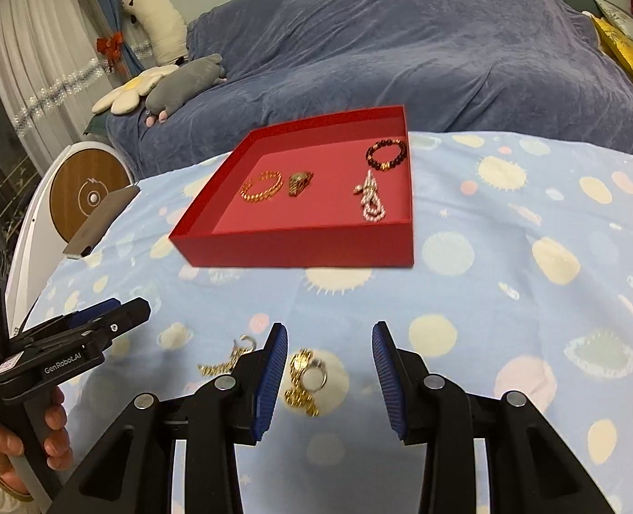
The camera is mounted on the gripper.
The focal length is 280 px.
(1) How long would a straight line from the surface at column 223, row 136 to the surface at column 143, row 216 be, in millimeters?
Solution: 592
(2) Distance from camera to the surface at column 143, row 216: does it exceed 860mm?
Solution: No
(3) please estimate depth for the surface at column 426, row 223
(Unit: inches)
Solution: 9.8
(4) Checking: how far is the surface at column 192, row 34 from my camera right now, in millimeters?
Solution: 1163
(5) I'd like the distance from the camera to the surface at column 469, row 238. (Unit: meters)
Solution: 0.224
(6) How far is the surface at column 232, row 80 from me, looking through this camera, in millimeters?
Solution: 1072
